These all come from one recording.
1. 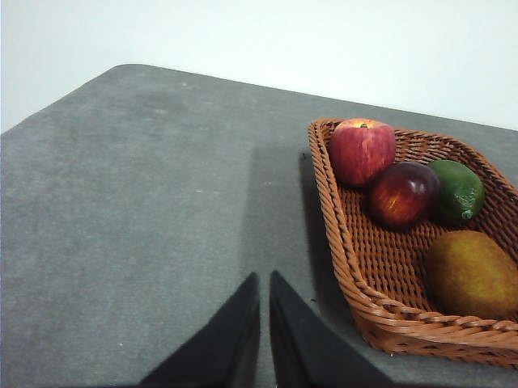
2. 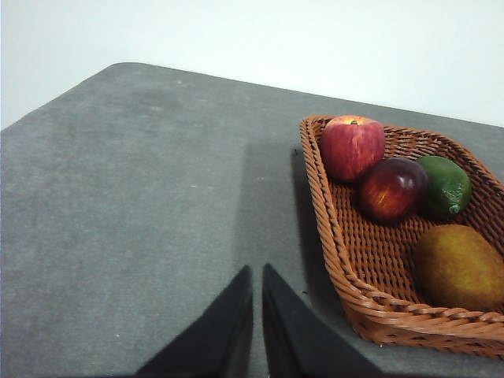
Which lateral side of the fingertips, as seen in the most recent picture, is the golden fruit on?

Right

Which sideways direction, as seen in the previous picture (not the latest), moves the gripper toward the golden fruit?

Right

